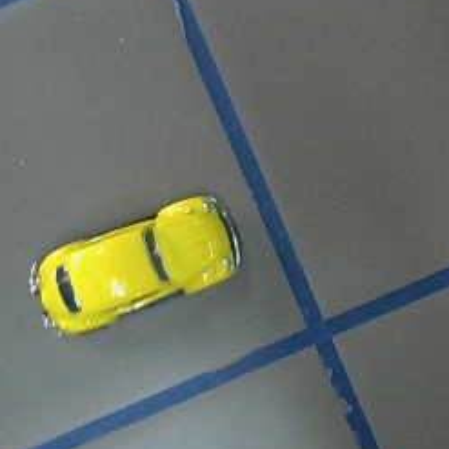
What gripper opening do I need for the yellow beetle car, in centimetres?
3.9 centimetres
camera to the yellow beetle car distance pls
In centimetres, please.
39.4 centimetres
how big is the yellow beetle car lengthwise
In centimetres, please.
10.0 centimetres
